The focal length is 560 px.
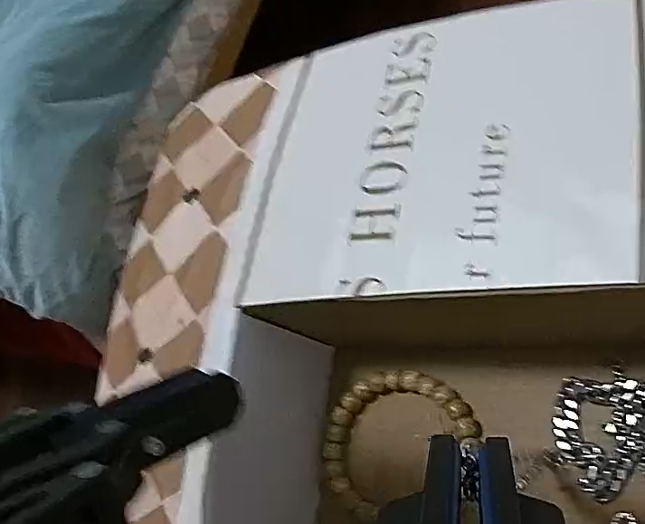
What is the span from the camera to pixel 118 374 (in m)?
0.398

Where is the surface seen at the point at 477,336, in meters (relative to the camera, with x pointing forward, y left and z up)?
(0.214, -0.061, -0.029)

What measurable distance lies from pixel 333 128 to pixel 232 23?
14.06 inches

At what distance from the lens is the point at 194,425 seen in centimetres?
16.3

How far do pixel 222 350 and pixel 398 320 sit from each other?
73mm

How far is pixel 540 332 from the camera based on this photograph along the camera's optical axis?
19.6 centimetres

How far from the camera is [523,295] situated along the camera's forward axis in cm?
16.2

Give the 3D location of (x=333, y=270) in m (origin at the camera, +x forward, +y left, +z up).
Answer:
(0.301, -0.006, -0.004)

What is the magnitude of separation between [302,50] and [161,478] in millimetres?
1054

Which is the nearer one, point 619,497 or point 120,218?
point 619,497

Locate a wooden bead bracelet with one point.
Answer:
(382, 402)

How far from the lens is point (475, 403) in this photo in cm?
22.5

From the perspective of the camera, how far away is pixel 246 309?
23.0 cm

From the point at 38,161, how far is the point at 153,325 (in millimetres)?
187

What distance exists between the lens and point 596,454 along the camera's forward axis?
0.186 m

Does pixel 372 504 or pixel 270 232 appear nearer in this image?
pixel 372 504

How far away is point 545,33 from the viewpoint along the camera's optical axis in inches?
10.80

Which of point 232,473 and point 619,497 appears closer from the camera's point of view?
point 619,497
